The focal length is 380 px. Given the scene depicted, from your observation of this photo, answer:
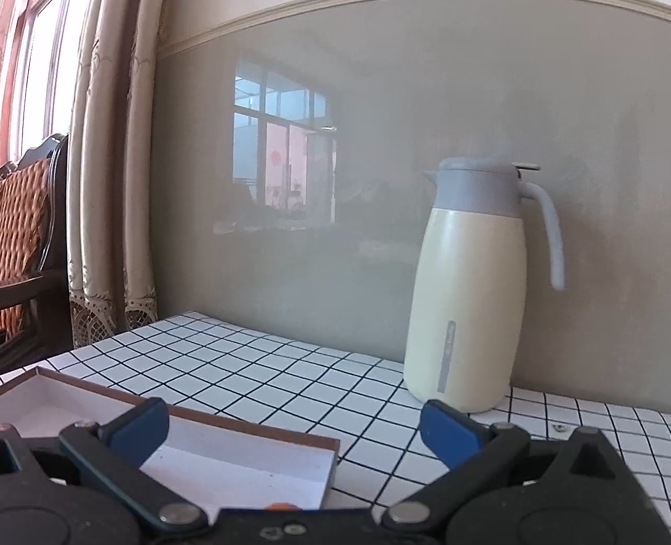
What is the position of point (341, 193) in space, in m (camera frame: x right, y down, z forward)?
(0.010, -0.114, 0.554)

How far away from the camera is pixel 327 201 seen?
565 mm

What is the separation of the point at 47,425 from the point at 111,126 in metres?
0.559

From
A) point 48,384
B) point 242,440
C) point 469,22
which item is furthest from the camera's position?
point 469,22

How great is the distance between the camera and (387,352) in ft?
1.802

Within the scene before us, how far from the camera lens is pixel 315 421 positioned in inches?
14.66

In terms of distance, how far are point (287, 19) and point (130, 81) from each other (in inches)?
12.38

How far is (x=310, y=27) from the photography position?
53.9 cm

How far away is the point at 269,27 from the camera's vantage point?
57.1cm

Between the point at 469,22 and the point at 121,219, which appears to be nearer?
the point at 469,22

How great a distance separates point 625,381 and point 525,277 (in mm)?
225

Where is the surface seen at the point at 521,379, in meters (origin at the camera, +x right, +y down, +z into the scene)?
(0.252, 0.135, 0.466)

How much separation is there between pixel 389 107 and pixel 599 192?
11.84 inches

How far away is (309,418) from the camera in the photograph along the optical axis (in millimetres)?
377

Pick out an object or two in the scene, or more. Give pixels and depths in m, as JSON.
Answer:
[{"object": "grey lid", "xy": [477, 188], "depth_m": 0.369}]

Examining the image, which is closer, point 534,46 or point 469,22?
point 534,46

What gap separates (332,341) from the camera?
0.586 m

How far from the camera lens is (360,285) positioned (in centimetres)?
55.8
